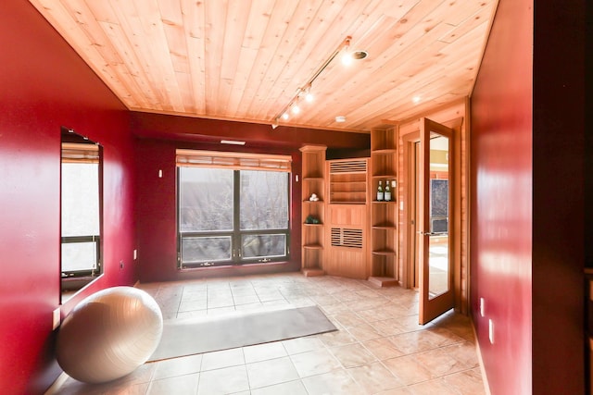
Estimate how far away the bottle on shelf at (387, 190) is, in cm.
451.6
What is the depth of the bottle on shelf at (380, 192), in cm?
457.8
